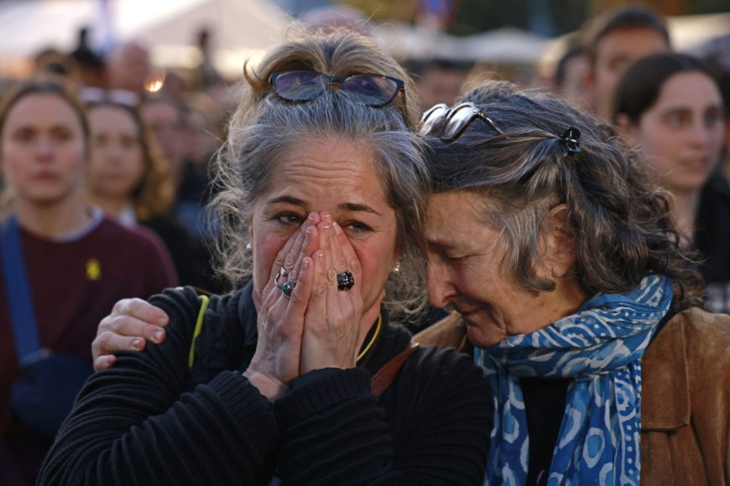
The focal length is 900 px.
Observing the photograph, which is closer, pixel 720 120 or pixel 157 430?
pixel 157 430

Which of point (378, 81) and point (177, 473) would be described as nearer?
point (177, 473)

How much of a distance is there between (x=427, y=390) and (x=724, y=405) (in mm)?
856

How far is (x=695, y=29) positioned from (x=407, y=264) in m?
15.4

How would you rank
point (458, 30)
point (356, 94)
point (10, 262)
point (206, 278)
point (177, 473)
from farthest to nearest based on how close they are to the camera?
1. point (458, 30)
2. point (206, 278)
3. point (10, 262)
4. point (356, 94)
5. point (177, 473)

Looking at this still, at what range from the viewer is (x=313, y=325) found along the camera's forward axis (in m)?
2.50

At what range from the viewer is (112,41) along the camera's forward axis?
11.3 metres

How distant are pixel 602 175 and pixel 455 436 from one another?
3.00 feet

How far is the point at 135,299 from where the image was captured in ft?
9.27

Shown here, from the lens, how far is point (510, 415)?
2795 millimetres

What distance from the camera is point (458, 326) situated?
10.5 feet

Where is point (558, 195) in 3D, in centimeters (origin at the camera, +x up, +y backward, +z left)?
(15, -276, -60)

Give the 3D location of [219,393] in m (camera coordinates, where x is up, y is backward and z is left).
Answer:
(-0.40, -2.36, 0.38)

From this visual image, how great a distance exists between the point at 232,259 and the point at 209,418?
3.13ft

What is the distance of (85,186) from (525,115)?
316cm

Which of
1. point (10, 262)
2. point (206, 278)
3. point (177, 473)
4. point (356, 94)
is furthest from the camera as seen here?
point (206, 278)

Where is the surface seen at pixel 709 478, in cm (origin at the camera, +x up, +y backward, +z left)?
(-66, -252, -97)

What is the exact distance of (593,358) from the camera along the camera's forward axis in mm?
2656

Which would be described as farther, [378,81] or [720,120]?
[720,120]

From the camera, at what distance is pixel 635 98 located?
463 centimetres

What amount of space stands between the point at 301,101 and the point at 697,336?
1.39 meters

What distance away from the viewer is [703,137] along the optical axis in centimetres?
448

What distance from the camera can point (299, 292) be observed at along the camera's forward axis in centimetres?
248
